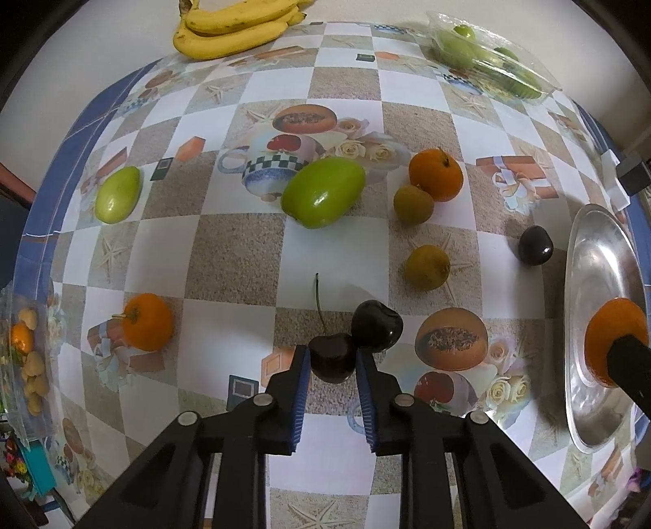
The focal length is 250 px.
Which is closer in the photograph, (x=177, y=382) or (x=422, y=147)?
(x=177, y=382)

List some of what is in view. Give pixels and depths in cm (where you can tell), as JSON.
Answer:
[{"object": "bananas", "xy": [236, 24]}, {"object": "checked tablecloth", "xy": [236, 252], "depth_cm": 15.4}]

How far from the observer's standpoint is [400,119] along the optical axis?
0.171 metres

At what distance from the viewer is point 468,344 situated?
140 millimetres

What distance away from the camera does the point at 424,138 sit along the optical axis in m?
0.167

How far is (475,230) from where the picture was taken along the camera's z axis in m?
0.153

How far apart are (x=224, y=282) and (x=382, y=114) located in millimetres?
183

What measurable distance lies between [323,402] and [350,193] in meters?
0.120

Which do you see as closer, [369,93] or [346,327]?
[346,327]

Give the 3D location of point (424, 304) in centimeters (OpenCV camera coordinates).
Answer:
(5.8, 1.1, 14.5)

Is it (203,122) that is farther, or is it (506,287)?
(203,122)

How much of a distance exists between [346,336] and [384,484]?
0.347 ft

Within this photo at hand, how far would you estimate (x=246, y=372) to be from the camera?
0.139 metres

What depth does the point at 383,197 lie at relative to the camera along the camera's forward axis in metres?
0.158

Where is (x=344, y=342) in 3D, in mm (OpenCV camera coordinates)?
(7, 29, 127)

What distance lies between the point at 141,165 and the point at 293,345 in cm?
22.8

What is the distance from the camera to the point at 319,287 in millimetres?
148

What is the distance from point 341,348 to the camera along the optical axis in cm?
12.5
